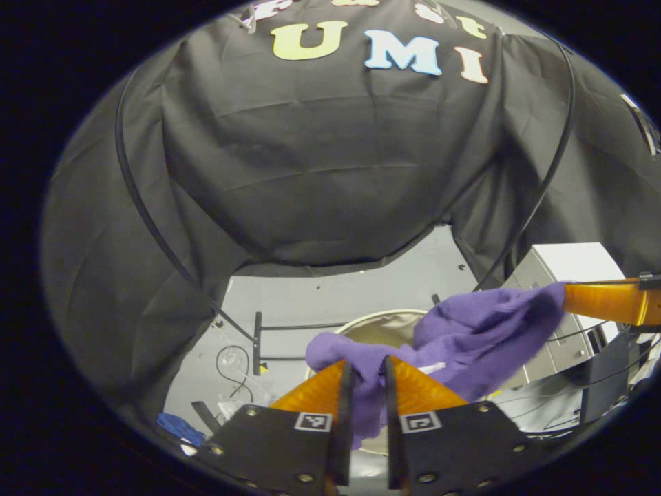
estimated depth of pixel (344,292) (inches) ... 37.4
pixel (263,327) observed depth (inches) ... 32.3
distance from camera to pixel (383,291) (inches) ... 37.2
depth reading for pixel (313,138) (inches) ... 28.7
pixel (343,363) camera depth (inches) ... 5.1
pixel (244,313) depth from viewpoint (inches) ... 34.6
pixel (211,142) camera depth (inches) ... 26.0
